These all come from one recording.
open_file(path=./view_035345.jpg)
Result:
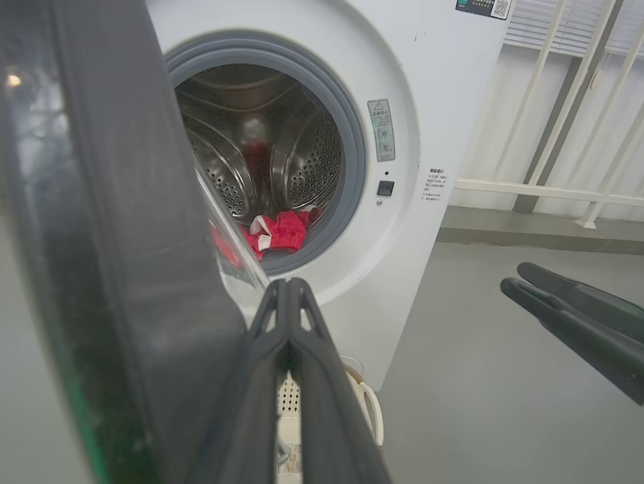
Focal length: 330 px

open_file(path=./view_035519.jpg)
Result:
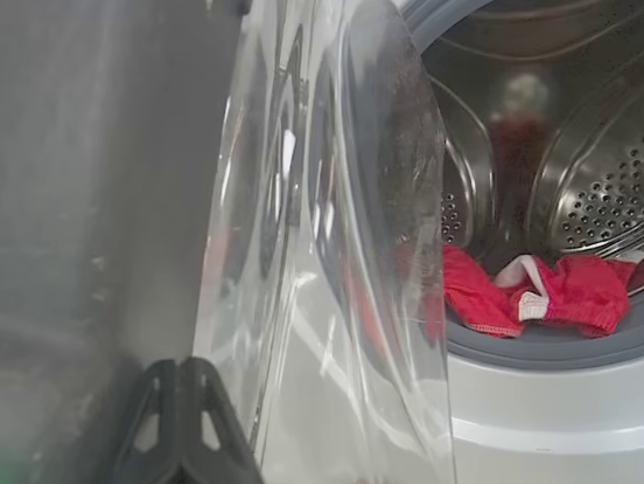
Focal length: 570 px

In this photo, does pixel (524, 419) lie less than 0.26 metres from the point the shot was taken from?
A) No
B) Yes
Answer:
A
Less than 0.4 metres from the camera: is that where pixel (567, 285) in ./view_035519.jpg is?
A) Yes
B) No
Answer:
B
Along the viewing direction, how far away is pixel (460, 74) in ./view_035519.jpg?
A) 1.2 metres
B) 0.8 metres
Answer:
B
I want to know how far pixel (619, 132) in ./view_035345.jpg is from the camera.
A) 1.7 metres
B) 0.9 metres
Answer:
A
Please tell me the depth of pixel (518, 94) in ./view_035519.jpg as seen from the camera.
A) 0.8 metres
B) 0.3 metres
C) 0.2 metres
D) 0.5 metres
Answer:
A
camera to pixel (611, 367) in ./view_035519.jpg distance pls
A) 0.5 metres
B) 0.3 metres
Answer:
A
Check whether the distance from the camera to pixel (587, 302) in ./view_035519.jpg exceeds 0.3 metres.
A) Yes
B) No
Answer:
A
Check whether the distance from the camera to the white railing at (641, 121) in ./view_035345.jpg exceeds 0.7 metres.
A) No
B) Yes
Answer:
B
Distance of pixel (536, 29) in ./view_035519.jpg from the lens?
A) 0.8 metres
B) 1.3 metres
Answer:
A
